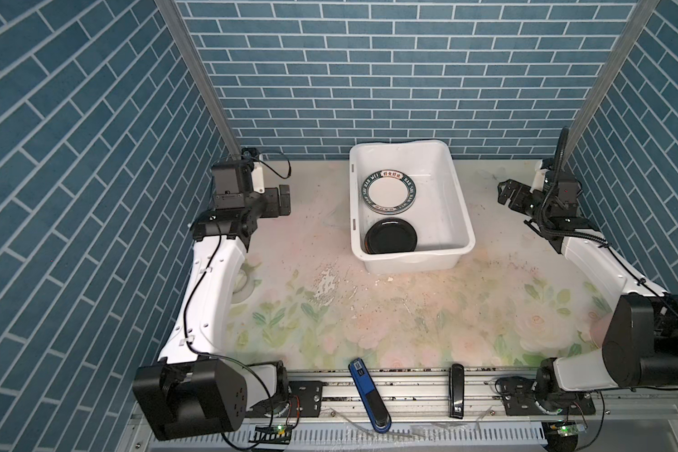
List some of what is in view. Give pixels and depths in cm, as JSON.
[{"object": "green rimmed white plate", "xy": [386, 191], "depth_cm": 111.7}, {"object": "blue handheld tool", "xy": [379, 417], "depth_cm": 68.0}, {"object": "black handheld device", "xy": [457, 373], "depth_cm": 75.0}]
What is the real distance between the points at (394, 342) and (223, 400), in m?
0.50
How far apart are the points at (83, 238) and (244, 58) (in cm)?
60.1
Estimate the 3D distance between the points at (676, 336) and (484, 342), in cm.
44.7
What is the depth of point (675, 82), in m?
0.77
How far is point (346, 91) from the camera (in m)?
1.05
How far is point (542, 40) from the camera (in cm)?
92.7
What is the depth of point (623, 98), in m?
0.95
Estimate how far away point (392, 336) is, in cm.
84.5
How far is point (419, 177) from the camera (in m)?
1.17
